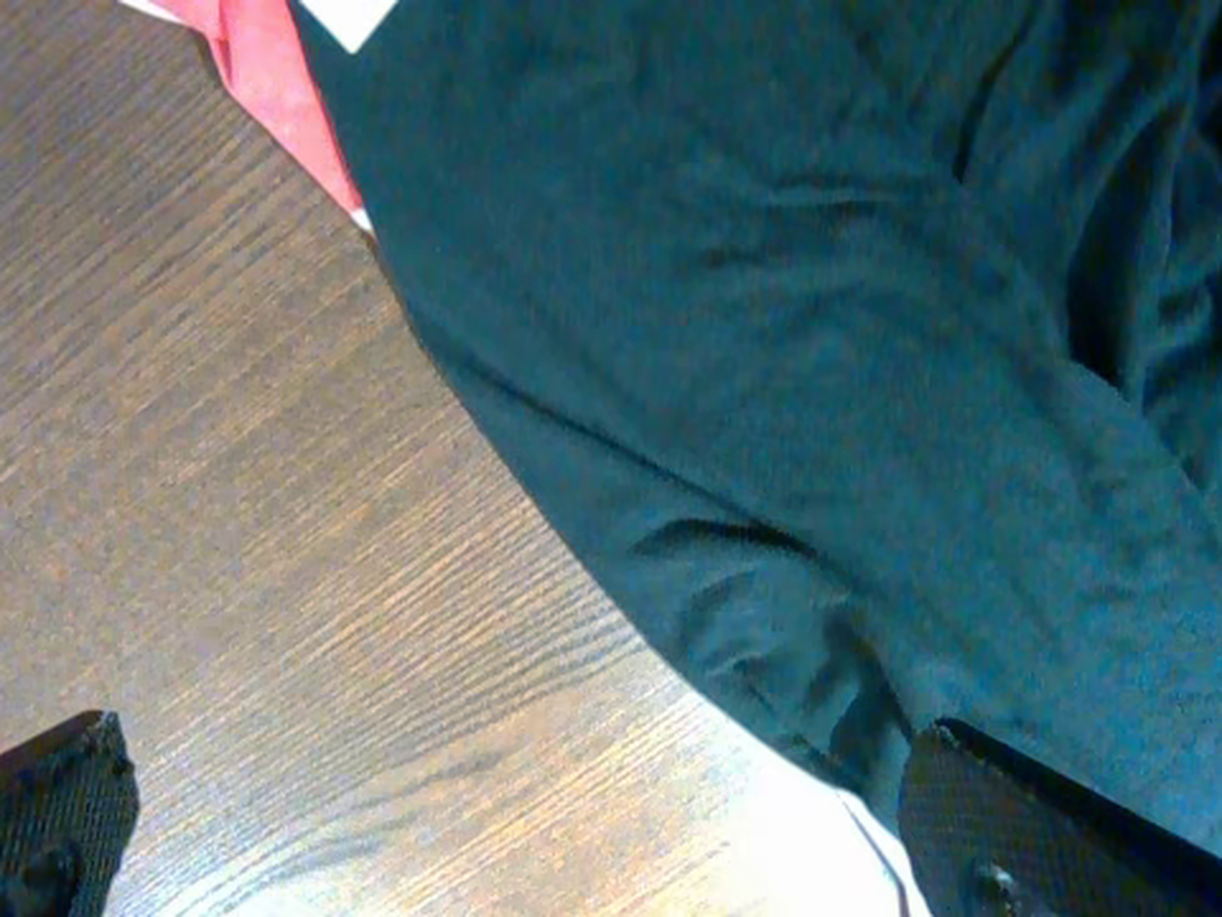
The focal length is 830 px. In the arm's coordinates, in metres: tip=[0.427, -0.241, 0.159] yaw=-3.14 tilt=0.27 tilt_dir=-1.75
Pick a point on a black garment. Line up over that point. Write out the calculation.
Black garment: pixel (833, 255)
Going straight down, the gripper lands at: (494, 482)
Error right in the picture ≈ 0.100 m
Error up in the picture ≈ 0.069 m
Picture right, in the arm's axes = (cos(yaw), sin(yaw)) = (cos(-3.14), sin(-3.14)) = (-1.000, -0.002)
Picture up, in the arm's axes = (-sin(yaw), cos(yaw)) = (0.002, -1.000)
Move = error right × picture right + error up × picture up = 0.100 × (-1.000, -0.002) + 0.069 × (0.002, -1.000) = (-0.100, -0.069) m
Target = tip + move = (0.427, -0.241) + (-0.100, -0.069) = (0.327, -0.310) m
Distance to move = √((-0.100)² + (-0.069)²) = 0.121 m
Already lined up (within 0.02 m)? 0.121 ≥ 0.02, so no
